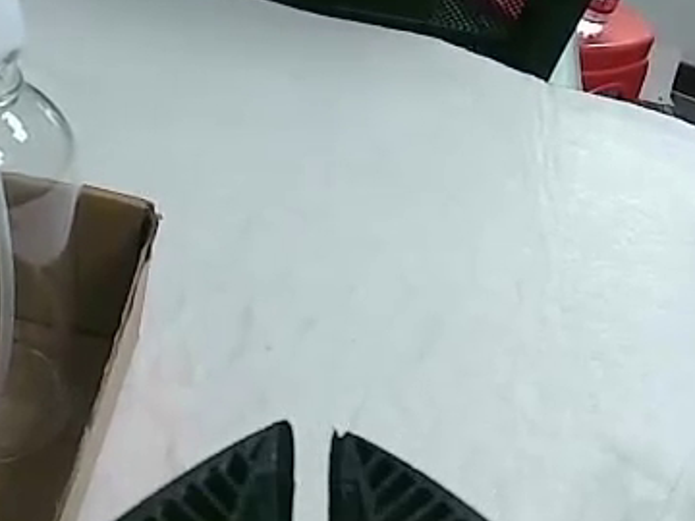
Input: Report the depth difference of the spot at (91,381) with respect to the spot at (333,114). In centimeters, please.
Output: -13.9 centimetres
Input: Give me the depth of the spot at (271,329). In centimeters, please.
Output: 27.8 centimetres
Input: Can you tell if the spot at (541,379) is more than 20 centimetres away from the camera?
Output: yes
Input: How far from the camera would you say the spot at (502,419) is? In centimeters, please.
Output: 27.2 centimetres
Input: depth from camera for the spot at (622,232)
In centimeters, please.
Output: 36.6 centimetres
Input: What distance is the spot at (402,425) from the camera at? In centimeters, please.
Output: 26.0 centimetres
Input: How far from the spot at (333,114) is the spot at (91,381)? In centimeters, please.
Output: 18.1 centimetres
